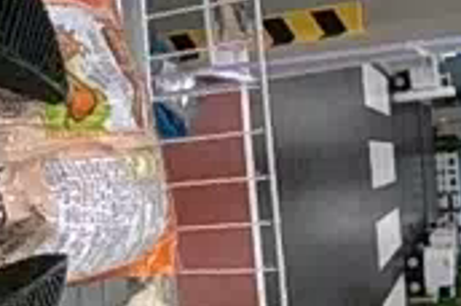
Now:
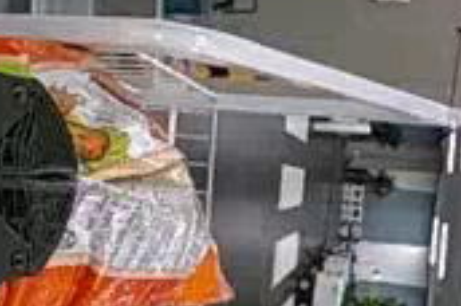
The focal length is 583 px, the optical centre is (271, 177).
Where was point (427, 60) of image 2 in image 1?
out of view
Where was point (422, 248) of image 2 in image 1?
out of view
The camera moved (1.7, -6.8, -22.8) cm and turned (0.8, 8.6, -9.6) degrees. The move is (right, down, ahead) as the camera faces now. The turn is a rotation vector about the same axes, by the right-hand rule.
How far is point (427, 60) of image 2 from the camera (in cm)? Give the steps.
In image 1: out of view, so can't triangulate
Depth by eye ≈ 209.3 cm
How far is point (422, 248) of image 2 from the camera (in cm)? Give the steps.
In image 1: out of view, so can't triangulate
Depth by eye ≈ 1117.8 cm
